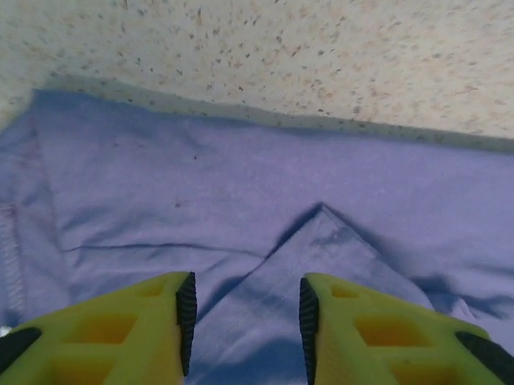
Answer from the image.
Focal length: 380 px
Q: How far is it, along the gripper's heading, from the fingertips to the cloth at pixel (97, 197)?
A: Something like 0.087m.
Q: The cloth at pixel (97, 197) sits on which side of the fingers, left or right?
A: Easy: left.
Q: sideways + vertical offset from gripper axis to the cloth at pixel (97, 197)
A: Shift 0.074m to the left and 0.031m down.
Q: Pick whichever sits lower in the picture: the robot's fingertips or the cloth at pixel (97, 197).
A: In the picture, the robot's fingertips appear lower than the cloth at pixel (97, 197).
